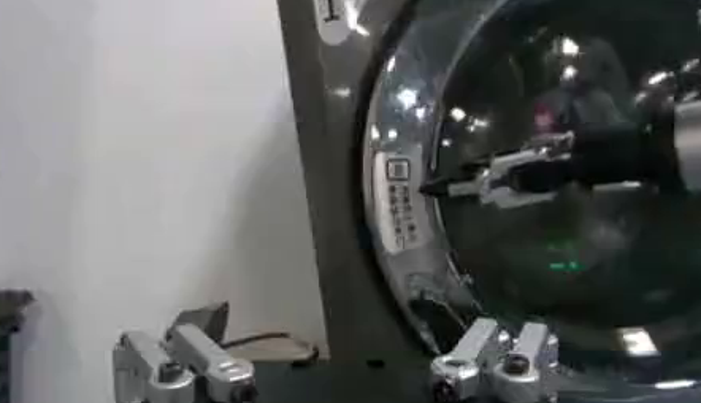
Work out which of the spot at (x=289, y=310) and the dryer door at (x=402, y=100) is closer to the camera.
the dryer door at (x=402, y=100)
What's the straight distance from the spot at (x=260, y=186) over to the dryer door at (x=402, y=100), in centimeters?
89.0 centimeters
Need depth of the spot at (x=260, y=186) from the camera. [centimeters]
136.8 centimeters
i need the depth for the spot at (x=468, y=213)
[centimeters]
54.2 centimeters
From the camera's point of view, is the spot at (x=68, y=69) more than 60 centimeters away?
yes
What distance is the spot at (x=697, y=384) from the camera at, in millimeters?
521 millimeters
